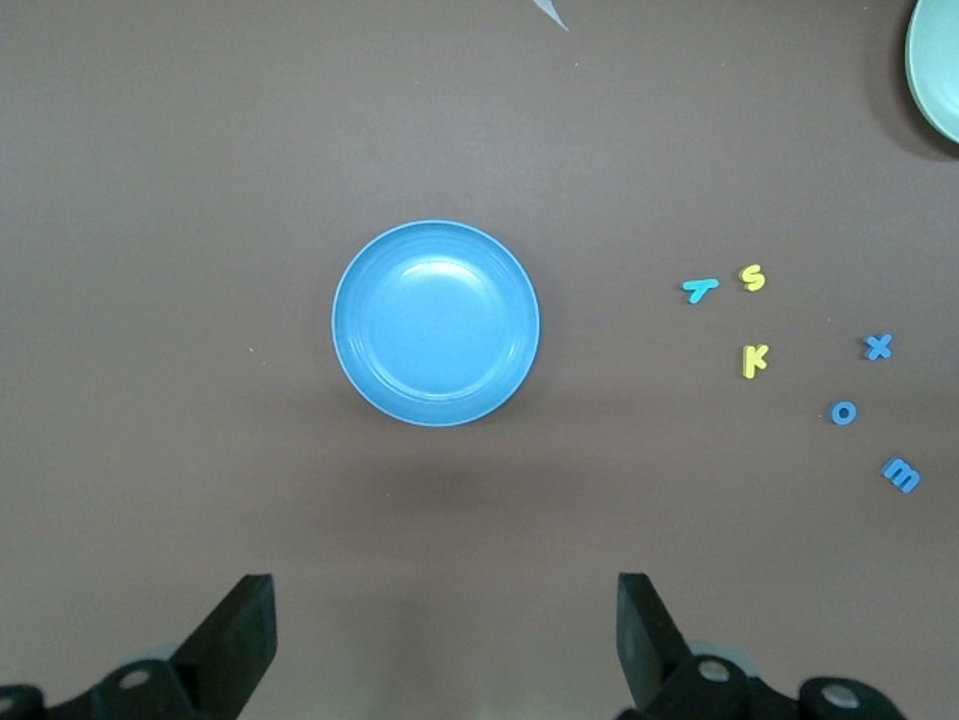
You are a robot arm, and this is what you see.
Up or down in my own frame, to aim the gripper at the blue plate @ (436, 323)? Up
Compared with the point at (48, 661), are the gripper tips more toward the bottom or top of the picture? Top
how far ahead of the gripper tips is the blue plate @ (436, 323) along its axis About 41.3 cm
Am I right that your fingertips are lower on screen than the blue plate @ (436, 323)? Yes
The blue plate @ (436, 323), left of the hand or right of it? Left
